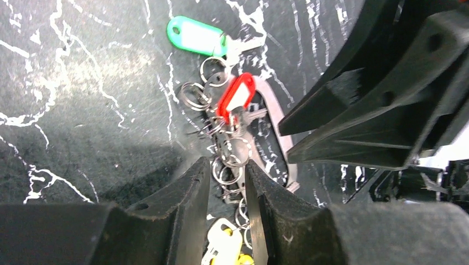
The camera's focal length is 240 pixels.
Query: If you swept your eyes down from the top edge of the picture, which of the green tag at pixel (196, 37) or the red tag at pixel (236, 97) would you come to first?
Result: the green tag
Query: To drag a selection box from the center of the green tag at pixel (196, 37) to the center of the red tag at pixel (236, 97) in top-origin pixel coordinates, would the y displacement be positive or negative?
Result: positive
